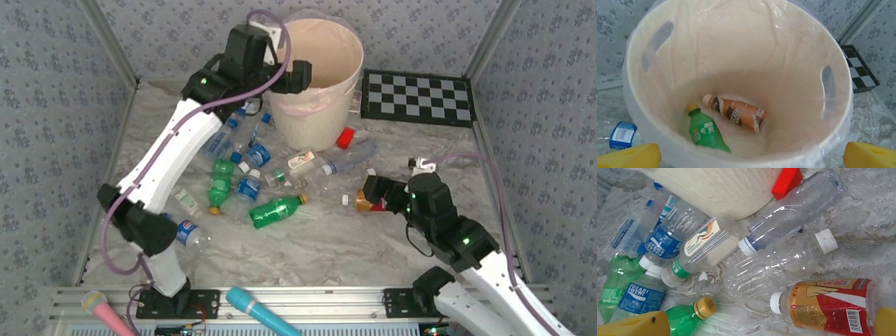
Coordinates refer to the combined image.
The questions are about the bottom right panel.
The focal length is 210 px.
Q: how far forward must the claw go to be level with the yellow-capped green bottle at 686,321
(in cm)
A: 16.0 cm more.
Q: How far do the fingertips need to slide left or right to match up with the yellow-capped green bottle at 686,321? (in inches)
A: Around 4.9 in to the left.
